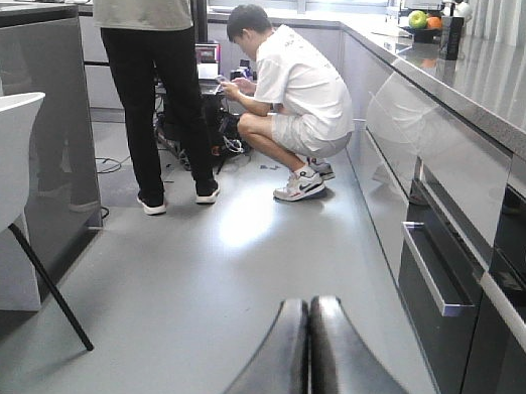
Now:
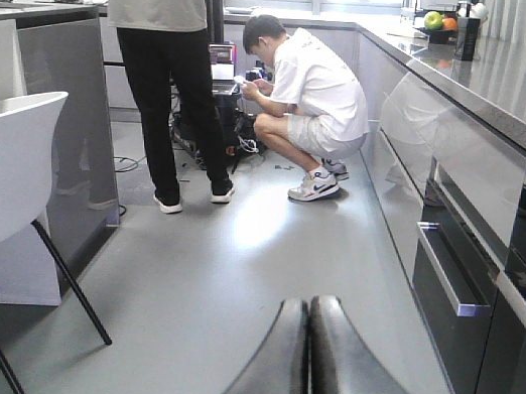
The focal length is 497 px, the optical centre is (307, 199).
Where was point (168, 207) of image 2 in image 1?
[152, 208]
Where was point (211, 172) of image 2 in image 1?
[195, 173]
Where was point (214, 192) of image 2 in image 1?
[198, 193]
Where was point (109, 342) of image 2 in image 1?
[90, 347]
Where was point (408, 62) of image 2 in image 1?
[393, 62]
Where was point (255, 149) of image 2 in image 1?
[240, 149]
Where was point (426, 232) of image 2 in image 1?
[412, 231]
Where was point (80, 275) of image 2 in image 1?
[61, 279]
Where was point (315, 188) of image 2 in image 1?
[301, 188]
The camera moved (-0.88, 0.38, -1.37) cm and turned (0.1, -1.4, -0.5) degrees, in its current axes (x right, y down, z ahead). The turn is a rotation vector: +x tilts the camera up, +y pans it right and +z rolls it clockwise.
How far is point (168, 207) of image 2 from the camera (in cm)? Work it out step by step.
In image 1: (152, 208)
Lens distortion: small
With the camera's turn undone = (152, 208) rotated by (-0.1, 1.4, 0.5) degrees = (165, 208)
Disparity in x = 165 - 168 = -3 px, too small to triangulate
Estimated depth ~ 246.2 cm
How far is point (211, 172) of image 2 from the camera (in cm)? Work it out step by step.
In image 1: (195, 173)
Lens distortion: small
With the camera's turn undone = (195, 173) rotated by (-0.1, 1.4, 0.5) degrees = (208, 173)
Disparity in x = 208 - 211 = -3 px, too small to triangulate
Estimated depth ~ 255.3 cm
